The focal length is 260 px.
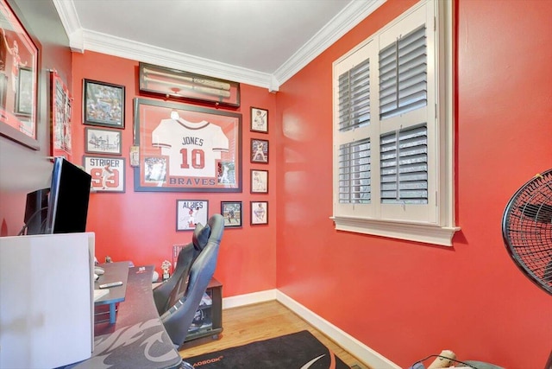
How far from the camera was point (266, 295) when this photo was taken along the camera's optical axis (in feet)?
10.2

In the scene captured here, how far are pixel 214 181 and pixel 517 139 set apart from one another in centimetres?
246

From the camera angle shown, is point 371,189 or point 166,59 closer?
point 371,189

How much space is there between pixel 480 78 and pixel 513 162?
45 cm

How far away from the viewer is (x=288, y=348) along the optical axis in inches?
82.7

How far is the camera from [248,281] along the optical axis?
9.97 ft

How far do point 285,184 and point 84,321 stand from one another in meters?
2.36

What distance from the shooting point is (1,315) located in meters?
0.66

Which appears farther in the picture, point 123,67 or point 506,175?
point 123,67

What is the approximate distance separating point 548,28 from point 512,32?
0.13 meters

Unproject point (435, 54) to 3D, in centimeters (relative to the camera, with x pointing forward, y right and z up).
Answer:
(144, 88, 72)

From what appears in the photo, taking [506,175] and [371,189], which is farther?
[371,189]

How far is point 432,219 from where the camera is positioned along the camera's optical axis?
145cm

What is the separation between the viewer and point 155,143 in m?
2.62

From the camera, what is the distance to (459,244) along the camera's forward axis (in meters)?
1.38

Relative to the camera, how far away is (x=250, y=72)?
3.01m

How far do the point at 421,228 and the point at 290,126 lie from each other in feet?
5.89

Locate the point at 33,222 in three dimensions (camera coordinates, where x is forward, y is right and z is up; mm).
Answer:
(1361, -1270, -199)

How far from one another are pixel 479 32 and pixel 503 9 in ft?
0.37

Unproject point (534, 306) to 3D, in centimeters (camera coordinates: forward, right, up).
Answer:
(111, 111, -52)

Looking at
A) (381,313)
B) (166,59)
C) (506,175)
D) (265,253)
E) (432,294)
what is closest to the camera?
(506,175)

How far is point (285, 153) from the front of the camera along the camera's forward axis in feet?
9.86

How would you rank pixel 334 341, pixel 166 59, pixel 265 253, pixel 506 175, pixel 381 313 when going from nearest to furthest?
pixel 506 175
pixel 381 313
pixel 334 341
pixel 166 59
pixel 265 253
